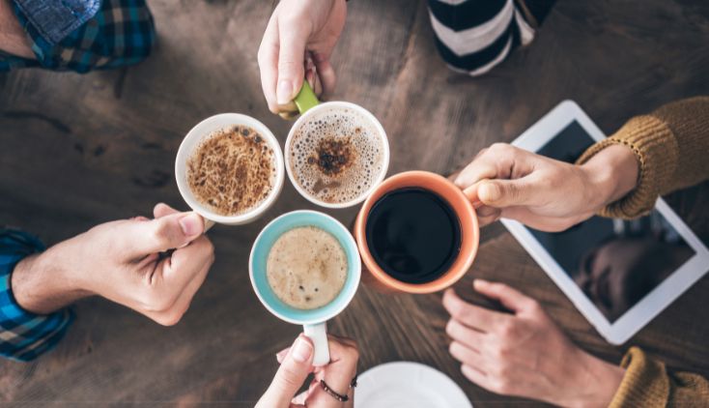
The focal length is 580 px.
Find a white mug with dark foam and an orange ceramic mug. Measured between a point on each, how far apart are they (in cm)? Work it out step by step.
White mug with dark foam: pixel (335, 152), depth: about 47.1 cm
Orange ceramic mug: pixel (457, 208), depth: about 45.1 cm
Gap across the image: about 10.5 cm
Depth gap = 47.1 - 45.1 = 2.0 cm
Total distance = sqrt(gap across the image^2 + depth gap^2) = sqrt(10.5^2 + 2.0^2) = 10.7 cm
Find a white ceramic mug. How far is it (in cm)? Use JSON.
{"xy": [308, 115], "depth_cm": 45.1}
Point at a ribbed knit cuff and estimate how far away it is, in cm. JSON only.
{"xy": [649, 159], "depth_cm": 50.3}
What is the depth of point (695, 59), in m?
0.603
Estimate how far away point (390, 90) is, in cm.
58.1
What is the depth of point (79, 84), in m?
0.579
